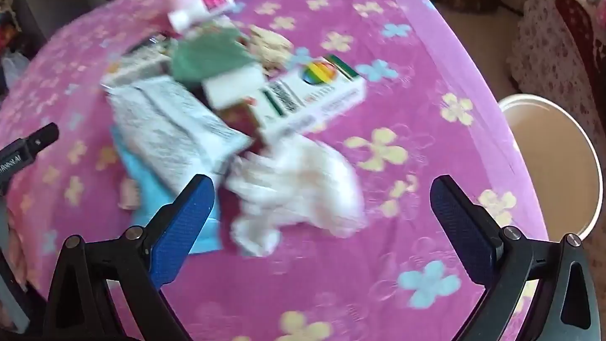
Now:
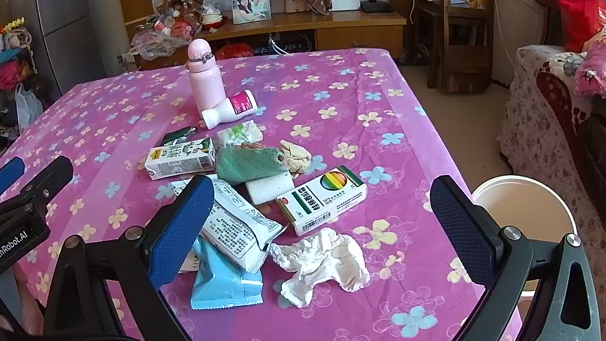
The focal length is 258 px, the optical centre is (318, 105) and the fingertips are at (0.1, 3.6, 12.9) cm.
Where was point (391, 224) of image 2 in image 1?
[399, 136]
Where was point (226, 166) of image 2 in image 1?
[180, 63]
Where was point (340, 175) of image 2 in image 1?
[328, 66]
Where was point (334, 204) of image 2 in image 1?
[319, 104]
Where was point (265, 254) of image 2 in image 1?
[219, 178]
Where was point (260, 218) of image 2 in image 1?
[215, 126]
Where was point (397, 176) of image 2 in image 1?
[404, 73]
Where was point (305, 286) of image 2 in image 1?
[265, 224]
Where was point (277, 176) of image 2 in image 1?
[242, 68]
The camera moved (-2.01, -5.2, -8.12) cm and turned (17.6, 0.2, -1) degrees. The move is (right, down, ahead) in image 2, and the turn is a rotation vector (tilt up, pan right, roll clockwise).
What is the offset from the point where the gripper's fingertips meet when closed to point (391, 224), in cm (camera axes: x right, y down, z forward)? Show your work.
In image 1: (399, 136)
Lens distortion: too large to triangulate
Depth by eye ≈ 28.0 cm
Right of the camera ≈ 8.9 cm
Down from the camera ≈ 14.5 cm
Offset = (right, down, depth) - fingertips = (8.9, 14.5, 28.0) - (0.1, 3.6, 12.9) = (8.8, 10.9, 15.1) cm
Is that point where the fingertips would close? no
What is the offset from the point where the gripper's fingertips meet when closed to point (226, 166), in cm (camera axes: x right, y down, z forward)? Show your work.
In image 1: (180, 63)
Lens distortion: too large to triangulate
Depth by eye ≈ 31.4 cm
Right of the camera ≈ -11.9 cm
Down from the camera ≈ 8.0 cm
Offset = (right, down, depth) - fingertips = (-11.9, 8.0, 31.4) - (0.1, 3.6, 12.9) = (-12.0, 4.4, 18.5) cm
Is that point where the fingertips would close? no
